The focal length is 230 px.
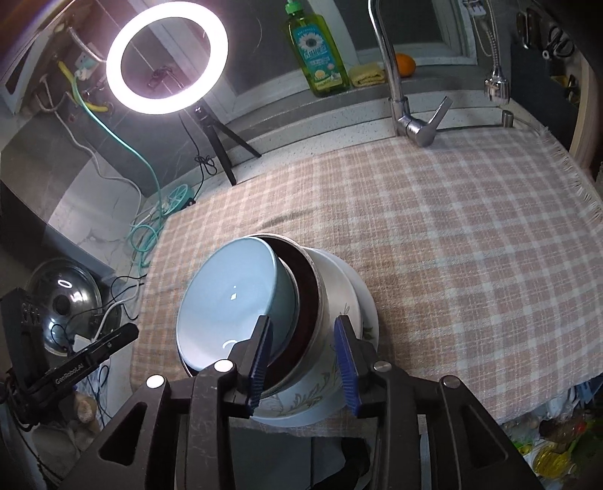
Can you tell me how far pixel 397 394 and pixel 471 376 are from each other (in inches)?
7.40

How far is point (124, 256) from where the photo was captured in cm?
56.7

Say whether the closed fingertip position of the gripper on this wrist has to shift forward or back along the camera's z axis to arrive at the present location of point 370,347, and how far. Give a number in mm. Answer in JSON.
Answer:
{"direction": "back", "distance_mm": 39}

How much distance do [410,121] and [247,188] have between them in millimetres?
332

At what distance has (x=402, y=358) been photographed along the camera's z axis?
20.3cm

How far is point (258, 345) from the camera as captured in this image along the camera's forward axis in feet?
0.303

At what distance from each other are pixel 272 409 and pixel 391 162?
1.206 feet

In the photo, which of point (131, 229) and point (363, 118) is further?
point (131, 229)

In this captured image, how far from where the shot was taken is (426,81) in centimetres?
35.7

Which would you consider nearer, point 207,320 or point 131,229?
point 207,320

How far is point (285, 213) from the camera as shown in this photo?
34.9 cm

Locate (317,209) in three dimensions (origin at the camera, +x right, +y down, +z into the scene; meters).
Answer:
(0.021, -0.075, 0.329)

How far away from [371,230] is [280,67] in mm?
525

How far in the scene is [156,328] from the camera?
0.361m

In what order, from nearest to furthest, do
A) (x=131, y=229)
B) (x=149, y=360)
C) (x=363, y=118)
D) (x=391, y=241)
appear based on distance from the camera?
1. (x=391, y=241)
2. (x=149, y=360)
3. (x=363, y=118)
4. (x=131, y=229)

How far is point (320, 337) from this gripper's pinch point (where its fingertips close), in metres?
0.029

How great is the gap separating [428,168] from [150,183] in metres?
0.778

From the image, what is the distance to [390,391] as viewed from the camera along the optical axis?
0.063m

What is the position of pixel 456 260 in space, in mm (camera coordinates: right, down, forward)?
(175, -1, 223)

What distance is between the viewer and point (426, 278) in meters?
0.230

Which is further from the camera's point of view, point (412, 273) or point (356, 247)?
point (356, 247)

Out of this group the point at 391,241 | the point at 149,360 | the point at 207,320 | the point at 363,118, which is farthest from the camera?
the point at 363,118

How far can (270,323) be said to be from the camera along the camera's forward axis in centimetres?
11.0

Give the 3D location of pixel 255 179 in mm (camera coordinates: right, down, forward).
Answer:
(-96, -167, 445)

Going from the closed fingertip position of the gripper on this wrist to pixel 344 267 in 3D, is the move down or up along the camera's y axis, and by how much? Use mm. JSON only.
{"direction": "up", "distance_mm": 31}

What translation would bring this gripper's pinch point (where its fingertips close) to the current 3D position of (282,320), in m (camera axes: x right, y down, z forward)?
(-0.015, 0.002, 0.019)

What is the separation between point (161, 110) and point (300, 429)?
60.0 cm
